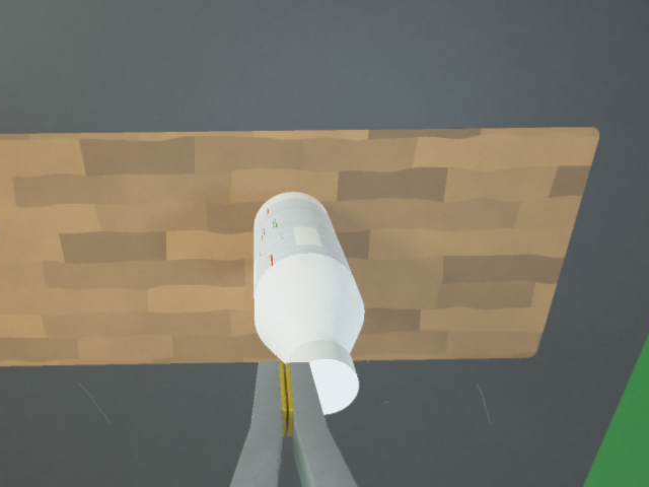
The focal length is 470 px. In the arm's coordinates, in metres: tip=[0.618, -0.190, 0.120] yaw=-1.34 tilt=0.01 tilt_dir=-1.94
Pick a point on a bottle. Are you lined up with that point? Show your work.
Bottle: at (306, 294)
Where the gripper would land: (265, 174)
Gap right in the picture ≈ 0.017 m
Gap up in the picture ≈ -0.019 m
Picture right, in the arm's axes = (cos(yaw), sin(yaw)) = (cos(-1.34), sin(-1.34)) = (0.229, -0.973)
Picture up, in the arm's axes = (-sin(yaw), cos(yaw)) = (0.973, 0.229)
Move = gap right * picture right + gap up * picture up = 0.017 * (0.229, -0.973) + (-0.019) * (0.973, 0.229) = (-0.015, -0.021) m
New position = tip + move = (0.618, -0.190) + (-0.015, -0.021) = (0.603, -0.211) m
Length of the move = sqrt((-0.015)^2 + (-0.021)^2) = 0.026 m
Lined up (within 0.02 m)? 0.026 >= 0.02, so no
